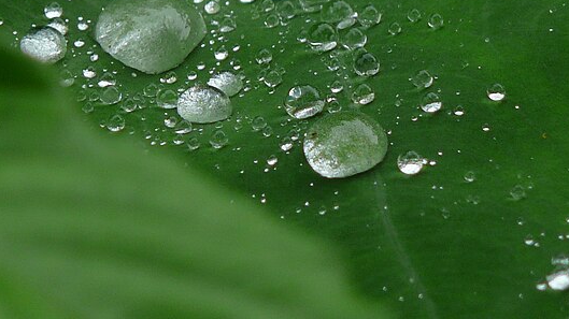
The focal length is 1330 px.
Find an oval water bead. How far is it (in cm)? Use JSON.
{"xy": [150, 31], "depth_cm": 15.9}
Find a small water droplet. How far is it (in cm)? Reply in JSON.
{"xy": [344, 144], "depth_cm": 14.9}
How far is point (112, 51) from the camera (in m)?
0.16
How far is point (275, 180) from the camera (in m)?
0.15
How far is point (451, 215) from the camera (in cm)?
14.3
